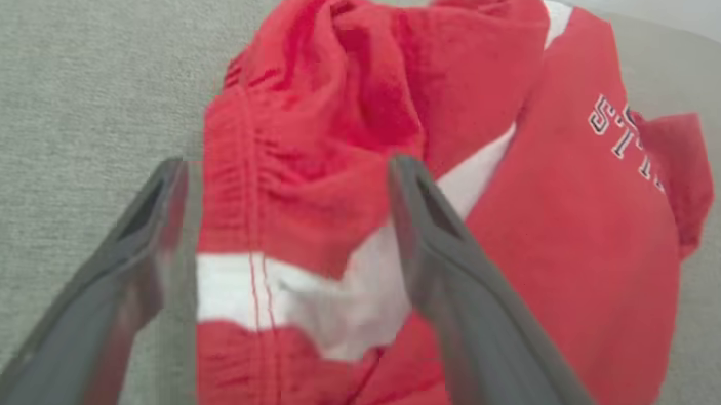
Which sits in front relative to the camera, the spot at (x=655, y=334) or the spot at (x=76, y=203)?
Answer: The spot at (x=76, y=203).
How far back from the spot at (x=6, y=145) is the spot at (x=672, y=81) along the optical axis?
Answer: 10.4 in.
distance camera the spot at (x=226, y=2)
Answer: 10.4 in.
